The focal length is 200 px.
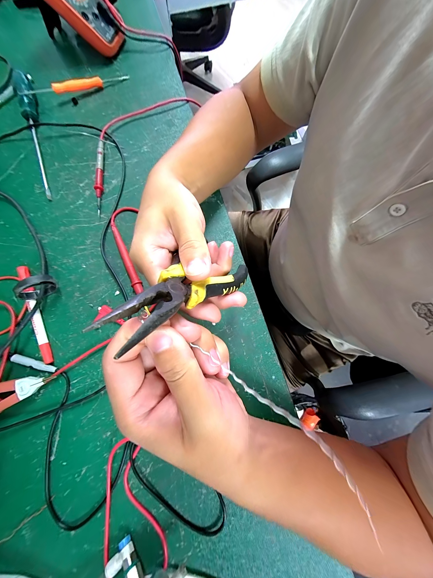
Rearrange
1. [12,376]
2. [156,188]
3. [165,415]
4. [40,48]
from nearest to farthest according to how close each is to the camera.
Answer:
1. [165,415]
2. [156,188]
3. [12,376]
4. [40,48]

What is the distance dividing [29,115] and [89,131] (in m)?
0.10

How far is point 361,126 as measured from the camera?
18.3 centimetres

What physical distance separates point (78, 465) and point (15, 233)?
328 mm

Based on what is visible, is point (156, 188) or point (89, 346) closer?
point (156, 188)

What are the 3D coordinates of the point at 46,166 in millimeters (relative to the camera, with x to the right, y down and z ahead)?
(-274, -196, 316)

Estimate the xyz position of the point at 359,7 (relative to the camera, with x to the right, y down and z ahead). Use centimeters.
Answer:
(11.9, -23.4, 16.3)

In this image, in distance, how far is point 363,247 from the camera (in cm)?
21.4

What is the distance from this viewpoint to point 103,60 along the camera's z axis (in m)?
0.37

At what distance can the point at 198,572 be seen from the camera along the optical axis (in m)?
0.21

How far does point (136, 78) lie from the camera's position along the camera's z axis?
355mm

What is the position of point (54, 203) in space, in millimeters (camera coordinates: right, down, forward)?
(-251, -133, 304)

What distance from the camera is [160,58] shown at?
36.7cm

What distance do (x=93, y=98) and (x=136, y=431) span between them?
510 millimetres

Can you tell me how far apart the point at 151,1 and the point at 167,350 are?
77.2 centimetres

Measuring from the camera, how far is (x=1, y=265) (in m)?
0.28

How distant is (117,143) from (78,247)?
18.9 cm

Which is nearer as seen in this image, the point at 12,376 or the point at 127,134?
the point at 12,376

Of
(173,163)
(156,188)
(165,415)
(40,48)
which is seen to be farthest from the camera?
(40,48)

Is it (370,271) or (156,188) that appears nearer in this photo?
(156,188)

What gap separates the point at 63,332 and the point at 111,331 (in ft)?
0.21

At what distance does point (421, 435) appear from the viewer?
0.618 feet

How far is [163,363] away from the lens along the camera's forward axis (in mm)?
114
